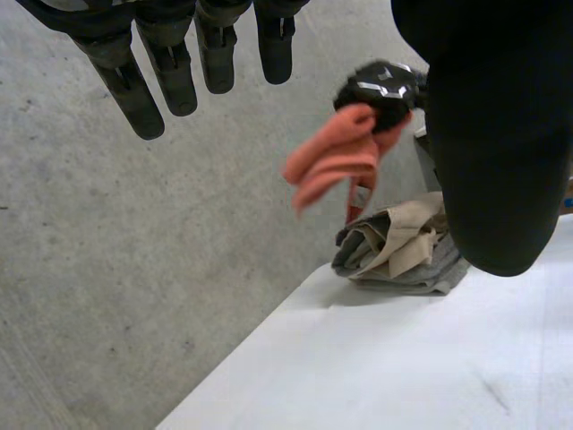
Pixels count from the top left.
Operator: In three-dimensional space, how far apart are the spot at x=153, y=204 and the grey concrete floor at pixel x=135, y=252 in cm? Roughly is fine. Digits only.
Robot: 10
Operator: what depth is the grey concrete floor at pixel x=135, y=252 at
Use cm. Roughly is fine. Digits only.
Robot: 64
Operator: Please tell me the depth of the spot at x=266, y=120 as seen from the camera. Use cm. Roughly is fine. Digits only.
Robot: 97
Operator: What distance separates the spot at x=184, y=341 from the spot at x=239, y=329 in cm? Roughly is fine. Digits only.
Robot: 13
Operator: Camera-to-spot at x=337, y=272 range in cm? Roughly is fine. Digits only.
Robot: 64
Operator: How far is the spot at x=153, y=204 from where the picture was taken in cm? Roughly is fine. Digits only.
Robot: 68
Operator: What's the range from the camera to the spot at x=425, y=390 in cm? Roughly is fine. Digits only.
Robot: 39
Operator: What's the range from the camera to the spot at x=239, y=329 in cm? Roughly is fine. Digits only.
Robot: 76
